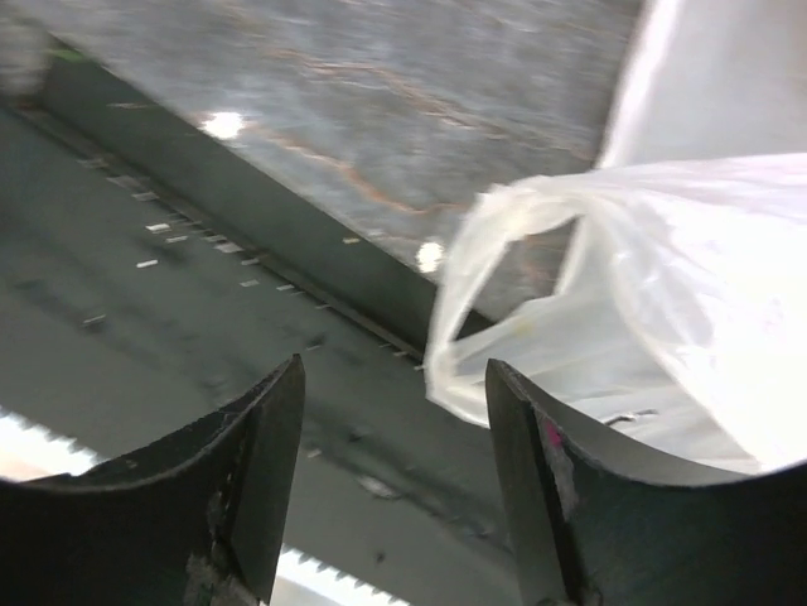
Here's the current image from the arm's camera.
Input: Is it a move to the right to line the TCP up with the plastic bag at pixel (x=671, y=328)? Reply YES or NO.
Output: YES
